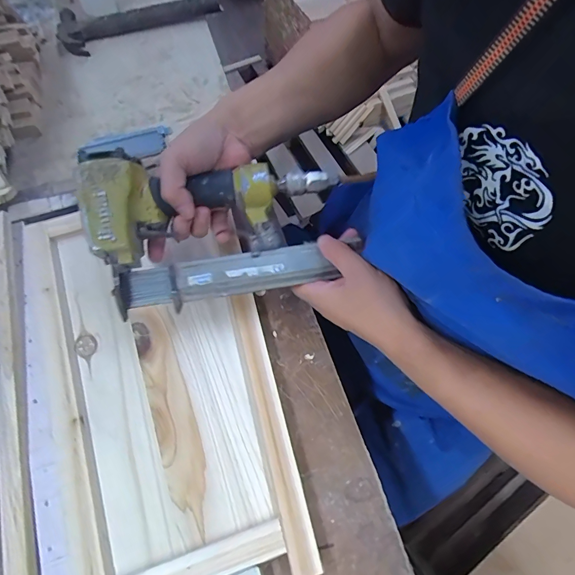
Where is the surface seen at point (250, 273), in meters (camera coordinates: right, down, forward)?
(-0.038, -0.015, 0.362)

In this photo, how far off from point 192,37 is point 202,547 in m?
0.755

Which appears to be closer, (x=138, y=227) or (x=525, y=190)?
(x=525, y=190)

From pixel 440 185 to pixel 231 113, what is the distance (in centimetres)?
23.7

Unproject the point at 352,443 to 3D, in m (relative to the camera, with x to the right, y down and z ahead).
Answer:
(0.067, 0.162, 0.369)

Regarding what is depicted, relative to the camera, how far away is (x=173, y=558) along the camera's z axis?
1.051ft

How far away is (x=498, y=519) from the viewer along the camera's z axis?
2.150 feet

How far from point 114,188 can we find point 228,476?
0.302 metres

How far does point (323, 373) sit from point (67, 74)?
0.613 metres

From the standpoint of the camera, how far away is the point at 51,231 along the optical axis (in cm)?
44.6

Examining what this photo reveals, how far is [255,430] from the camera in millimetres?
369

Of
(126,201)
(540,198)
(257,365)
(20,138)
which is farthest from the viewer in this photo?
(20,138)

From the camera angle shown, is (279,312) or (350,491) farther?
(279,312)

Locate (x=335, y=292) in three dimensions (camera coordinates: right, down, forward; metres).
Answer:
(0.047, 0.005, 0.348)

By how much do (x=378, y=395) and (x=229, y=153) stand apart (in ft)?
1.117

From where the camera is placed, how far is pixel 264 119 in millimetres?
378

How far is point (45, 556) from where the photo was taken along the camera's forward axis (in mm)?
319

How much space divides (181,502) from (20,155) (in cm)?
51.2

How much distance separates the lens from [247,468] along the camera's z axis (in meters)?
0.353

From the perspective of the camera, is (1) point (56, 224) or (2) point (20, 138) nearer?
(1) point (56, 224)

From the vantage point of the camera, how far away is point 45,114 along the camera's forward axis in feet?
1.772

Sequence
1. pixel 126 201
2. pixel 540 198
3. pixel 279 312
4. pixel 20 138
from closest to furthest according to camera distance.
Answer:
pixel 540 198
pixel 126 201
pixel 279 312
pixel 20 138

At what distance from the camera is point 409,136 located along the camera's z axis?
28.4 centimetres
